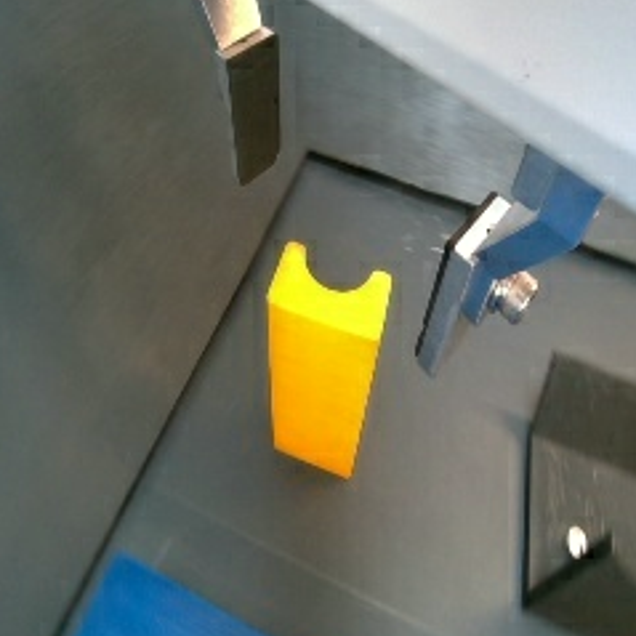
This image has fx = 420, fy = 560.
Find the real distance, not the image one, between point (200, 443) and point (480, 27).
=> Approximately 221 millimetres.
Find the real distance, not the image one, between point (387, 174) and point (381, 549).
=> Approximately 236 millimetres.
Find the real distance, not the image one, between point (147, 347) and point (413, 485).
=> Approximately 165 millimetres.
